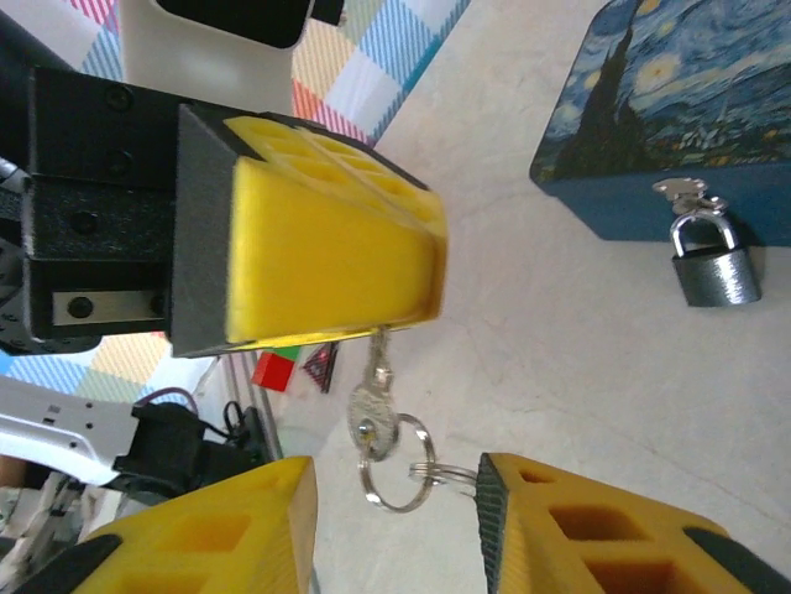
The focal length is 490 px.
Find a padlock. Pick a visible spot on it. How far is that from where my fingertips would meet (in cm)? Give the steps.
Where the fingertips would meet: pixel (397, 482), depth: about 9.3 cm
Padlock: pixel (718, 272), depth: about 22.9 cm
Forward = object depth - fingertip depth = 22.9 - 9.3 = 13.6 cm
Right of the fingertips: about 15.5 cm
Down from the fingertips: about -4.7 cm
Distance = sqrt(forward^2 + right^2 + down^2) = sqrt(13.6^2 + 15.5^2 + (-4.7)^2) = 21.1 cm
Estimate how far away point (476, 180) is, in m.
0.45
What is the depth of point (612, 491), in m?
0.07
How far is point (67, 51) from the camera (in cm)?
56.2
